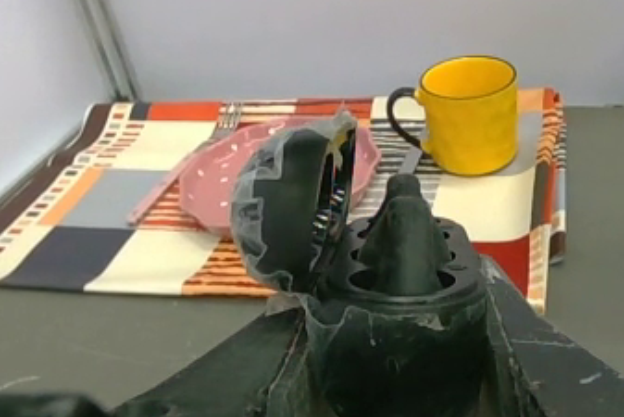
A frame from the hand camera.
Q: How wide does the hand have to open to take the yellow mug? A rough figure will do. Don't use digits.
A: Eleven centimetres.
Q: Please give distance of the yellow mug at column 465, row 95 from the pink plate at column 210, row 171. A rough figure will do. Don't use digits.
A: Twenty-seven centimetres.
